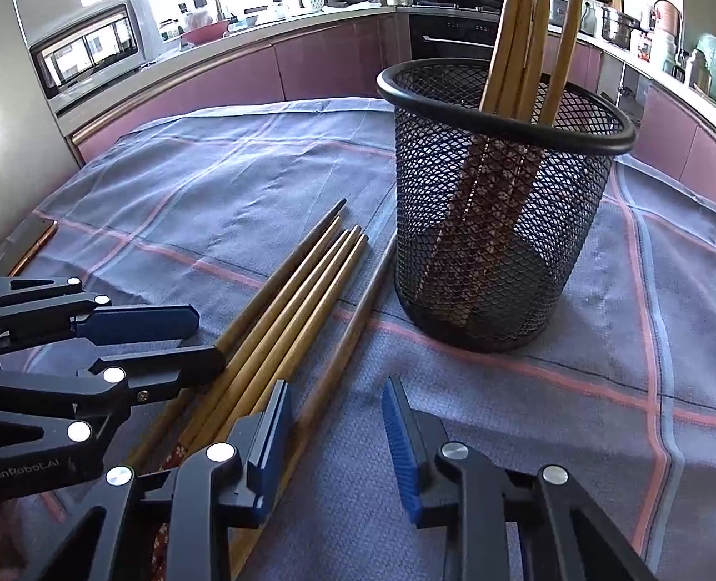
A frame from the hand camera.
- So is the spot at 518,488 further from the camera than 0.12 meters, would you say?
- no
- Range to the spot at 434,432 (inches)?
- 3.4 inches
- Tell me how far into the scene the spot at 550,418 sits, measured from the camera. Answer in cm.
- 10.9 centimeters
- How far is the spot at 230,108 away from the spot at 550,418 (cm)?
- 44.1 centimeters
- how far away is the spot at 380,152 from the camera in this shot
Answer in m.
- 0.248 meters
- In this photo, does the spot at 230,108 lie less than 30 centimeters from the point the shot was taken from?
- no
